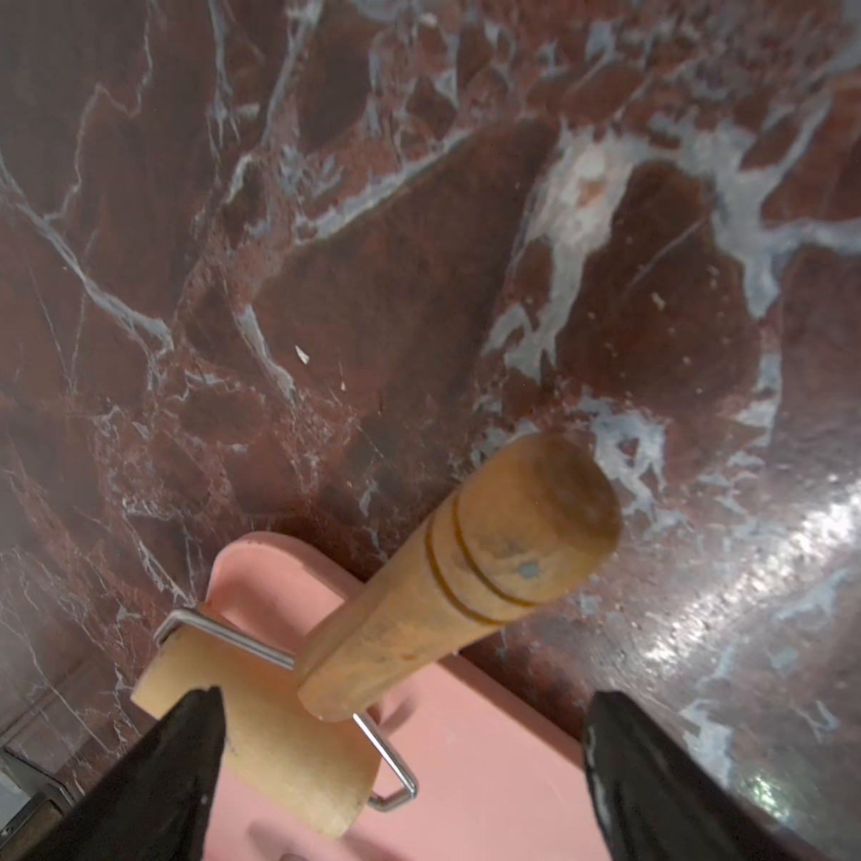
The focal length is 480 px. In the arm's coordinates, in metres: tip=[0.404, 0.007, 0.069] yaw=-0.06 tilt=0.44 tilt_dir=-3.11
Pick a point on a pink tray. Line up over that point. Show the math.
Pink tray: pixel (501, 802)
Spot straight below the gripper: (439, 634)
Gap right in the image ≈ 0.017 m
Gap up in the image ≈ -0.129 m
Image right, in the arm's axes = (cos(yaw), sin(yaw)) = (cos(-0.06), sin(-0.06)) = (0.998, -0.060)
Image up, in the arm's axes = (-sin(yaw), cos(yaw)) = (0.060, 0.998)
Move = gap right × image right + gap up × image up = 0.017 × (0.998, -0.060) + (-0.129) × (0.060, 0.998) = (0.009, -0.130) m
Goal = tip + move = (0.404, 0.007) + (0.009, -0.130) = (0.413, -0.123) m
Distance to move = √(0.009² + (-0.130)²) = 0.130 m
Lined up to begin with (within 0.02 m)? 0.130 ≥ 0.02, so no
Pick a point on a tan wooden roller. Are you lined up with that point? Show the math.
Tan wooden roller: pixel (525, 527)
Spot straight below the gripper: (439, 634)
Gap right in the image ≈ 0.015 m
Gap up in the image ≈ 0.034 m
Image right, in the arm's axes = (cos(yaw), sin(yaw)) = (cos(-0.06), sin(-0.06)) = (0.998, -0.060)
Image up, in the arm's axes = (-sin(yaw), cos(yaw)) = (0.060, 0.998)
Move = gap right × image right + gap up × image up = 0.015 × (0.998, -0.060) + 0.034 × (0.060, 0.998) = (0.017, 0.033) m
Goal = tip + move = (0.404, 0.007) + (0.017, 0.033) = (0.421, 0.040) m
Distance to move = √(0.017² + 0.033²) = 0.037 m
Lined up (within 0.02 m)? 0.037 ≥ 0.02, so no
